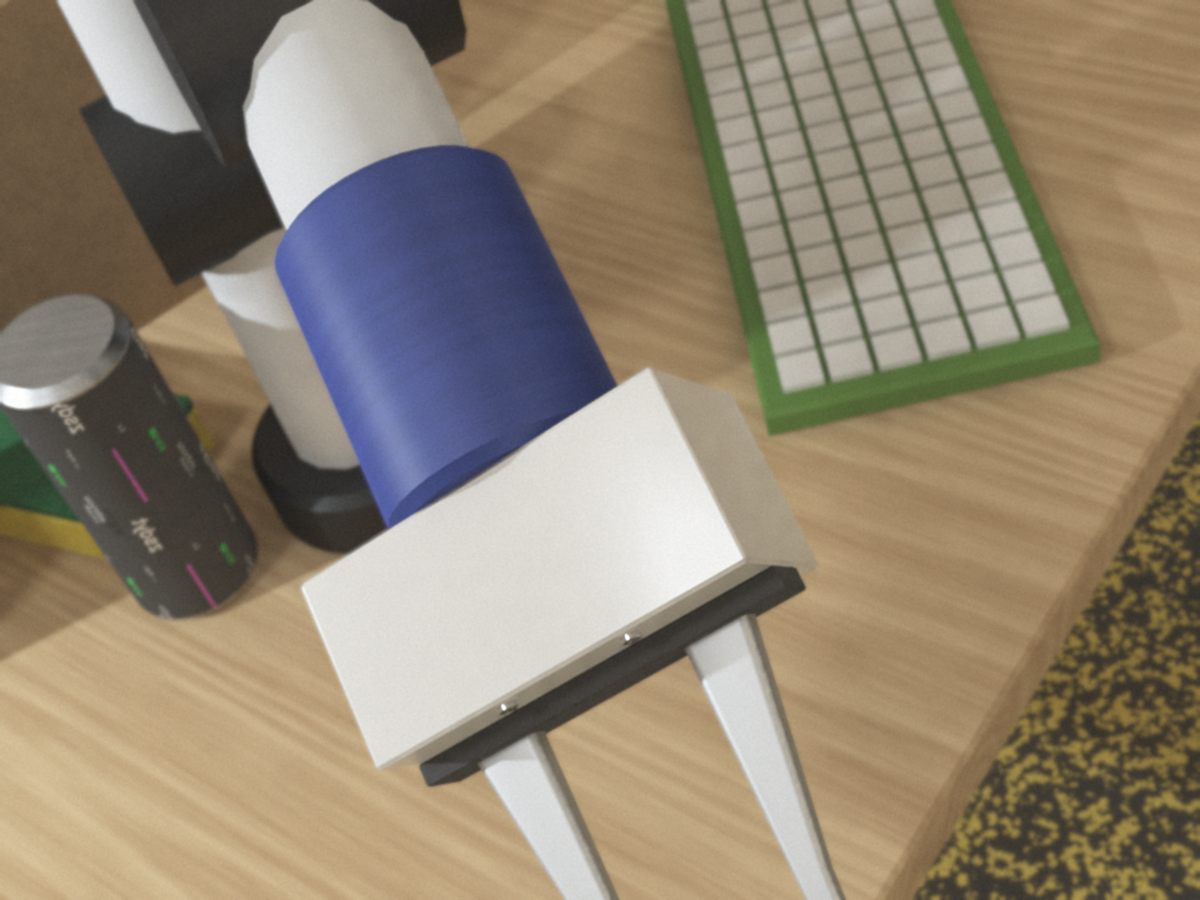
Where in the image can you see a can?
[124, 455]

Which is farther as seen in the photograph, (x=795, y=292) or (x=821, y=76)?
(x=821, y=76)

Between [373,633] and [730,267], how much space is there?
1.204 ft

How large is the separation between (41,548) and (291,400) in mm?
156

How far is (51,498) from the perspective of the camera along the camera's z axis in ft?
2.288

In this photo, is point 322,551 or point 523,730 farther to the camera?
point 322,551

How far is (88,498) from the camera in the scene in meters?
0.621

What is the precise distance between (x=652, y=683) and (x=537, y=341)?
0.249 m

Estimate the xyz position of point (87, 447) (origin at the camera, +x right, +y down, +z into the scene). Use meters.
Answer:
(-0.177, -0.001, 0.600)

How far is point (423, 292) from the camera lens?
39.4 centimetres

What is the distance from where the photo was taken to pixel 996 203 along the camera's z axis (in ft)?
2.346

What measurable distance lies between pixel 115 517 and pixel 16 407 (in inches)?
2.40

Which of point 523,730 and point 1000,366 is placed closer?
point 523,730

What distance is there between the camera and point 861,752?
0.581 meters

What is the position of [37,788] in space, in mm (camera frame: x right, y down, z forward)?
(-208, 125, 643)

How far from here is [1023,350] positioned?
662 millimetres

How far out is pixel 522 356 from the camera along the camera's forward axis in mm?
391

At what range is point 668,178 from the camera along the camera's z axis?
0.793m
